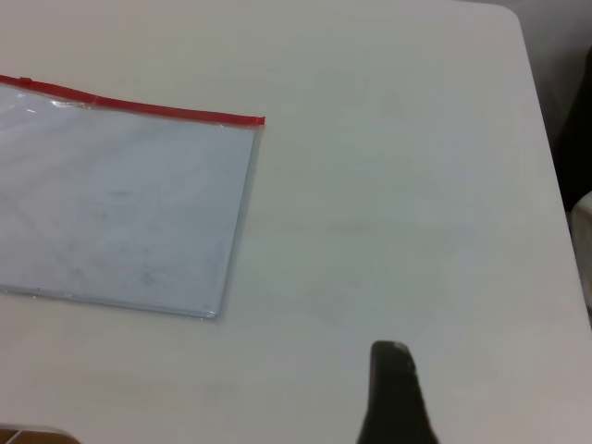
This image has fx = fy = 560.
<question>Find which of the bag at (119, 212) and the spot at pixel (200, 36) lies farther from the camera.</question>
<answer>The spot at pixel (200, 36) is further.</answer>
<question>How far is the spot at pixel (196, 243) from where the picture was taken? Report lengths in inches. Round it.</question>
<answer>21 in or so.</answer>
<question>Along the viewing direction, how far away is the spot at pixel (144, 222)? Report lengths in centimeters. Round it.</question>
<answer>Roughly 54 cm from the viewpoint.</answer>
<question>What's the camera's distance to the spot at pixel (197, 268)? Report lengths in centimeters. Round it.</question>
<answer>Close to 51 cm.</answer>
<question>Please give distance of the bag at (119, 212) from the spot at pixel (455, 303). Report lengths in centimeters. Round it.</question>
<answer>Just about 32 cm.</answer>
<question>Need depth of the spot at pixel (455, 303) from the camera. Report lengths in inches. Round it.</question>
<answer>Its depth is about 20 in.</answer>
